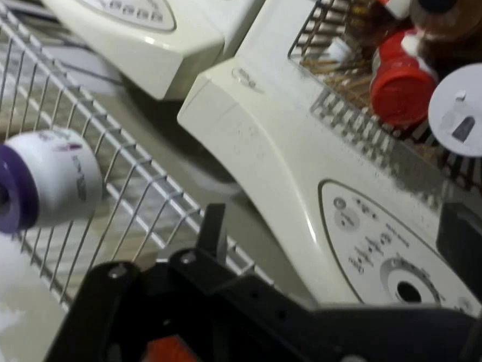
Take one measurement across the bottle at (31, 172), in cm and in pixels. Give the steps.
Physical span ≈ 9.5 cm
Endpoints: (20, 135), (47, 227)
Span in the image = √((47 − 20)² + (227 − 135)²) = 96 px
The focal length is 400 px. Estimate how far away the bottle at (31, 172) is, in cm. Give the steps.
Depth = focal length × physical span ÷ span in the image = 400 × 9.5 ÷ 96 = 39.6 cm
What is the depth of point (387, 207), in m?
0.54
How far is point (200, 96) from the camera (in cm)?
63.4
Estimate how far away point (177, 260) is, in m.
0.12
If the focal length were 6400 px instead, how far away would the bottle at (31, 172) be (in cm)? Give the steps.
Depth = focal length × physical span ÷ span in the image = 6400 × 9.5 ÷ 96 = 633.3 cm
